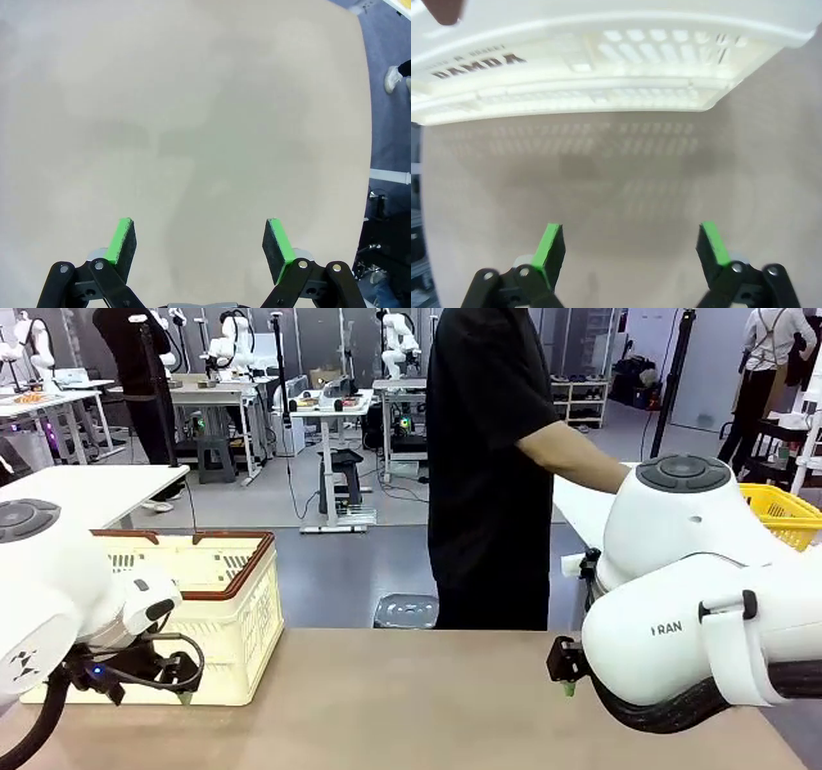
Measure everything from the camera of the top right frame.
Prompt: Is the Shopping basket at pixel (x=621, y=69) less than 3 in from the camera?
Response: no

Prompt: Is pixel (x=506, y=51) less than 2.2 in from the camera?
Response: no

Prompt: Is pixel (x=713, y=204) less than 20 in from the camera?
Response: yes

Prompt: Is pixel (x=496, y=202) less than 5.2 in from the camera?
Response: no

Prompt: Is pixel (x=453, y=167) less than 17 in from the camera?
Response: yes

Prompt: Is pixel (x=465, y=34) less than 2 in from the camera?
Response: no

